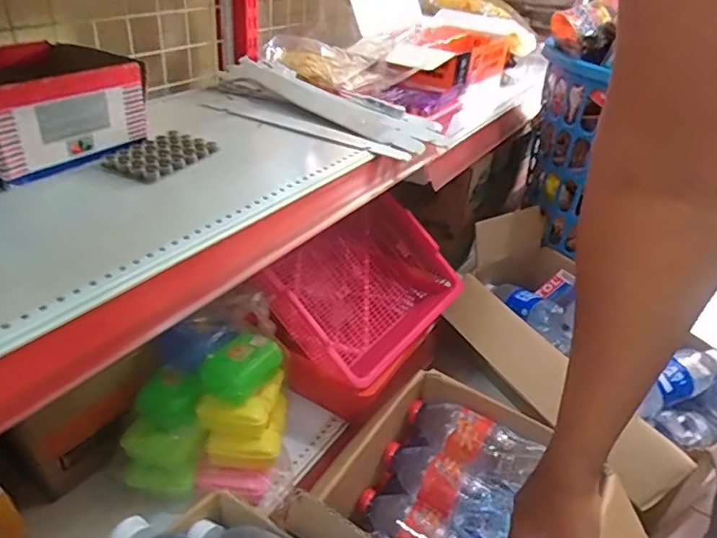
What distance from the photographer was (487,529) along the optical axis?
1.994 feet

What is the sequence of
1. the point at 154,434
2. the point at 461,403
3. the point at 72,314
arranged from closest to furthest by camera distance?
the point at 72,314 < the point at 154,434 < the point at 461,403

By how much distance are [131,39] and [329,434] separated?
1.973ft

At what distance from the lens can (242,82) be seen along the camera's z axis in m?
0.777

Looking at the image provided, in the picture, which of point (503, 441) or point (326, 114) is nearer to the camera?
point (503, 441)

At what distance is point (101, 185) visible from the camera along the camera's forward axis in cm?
50.9

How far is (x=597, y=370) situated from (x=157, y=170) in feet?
1.423

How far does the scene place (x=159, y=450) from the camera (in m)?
0.596

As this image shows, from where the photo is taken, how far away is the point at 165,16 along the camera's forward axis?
72.3cm

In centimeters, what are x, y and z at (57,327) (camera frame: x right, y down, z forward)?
(-20.0, 3.9, 33.6)

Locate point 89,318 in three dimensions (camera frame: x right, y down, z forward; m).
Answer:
(-0.187, 0.034, 0.353)

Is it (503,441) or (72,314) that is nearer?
(72,314)

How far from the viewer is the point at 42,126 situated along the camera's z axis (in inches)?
18.95

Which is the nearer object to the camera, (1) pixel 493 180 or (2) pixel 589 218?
(2) pixel 589 218

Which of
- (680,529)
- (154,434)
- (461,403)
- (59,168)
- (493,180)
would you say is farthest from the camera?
(493,180)

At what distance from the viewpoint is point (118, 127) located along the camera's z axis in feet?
1.811

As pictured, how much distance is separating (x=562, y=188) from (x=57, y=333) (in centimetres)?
88.0

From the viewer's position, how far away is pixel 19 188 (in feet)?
1.572

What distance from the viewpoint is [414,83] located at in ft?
2.804

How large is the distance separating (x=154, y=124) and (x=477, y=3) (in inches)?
34.74

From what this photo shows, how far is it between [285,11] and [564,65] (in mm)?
490

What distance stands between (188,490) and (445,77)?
744 mm

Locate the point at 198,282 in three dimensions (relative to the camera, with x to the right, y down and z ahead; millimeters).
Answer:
(-131, 11, 418)
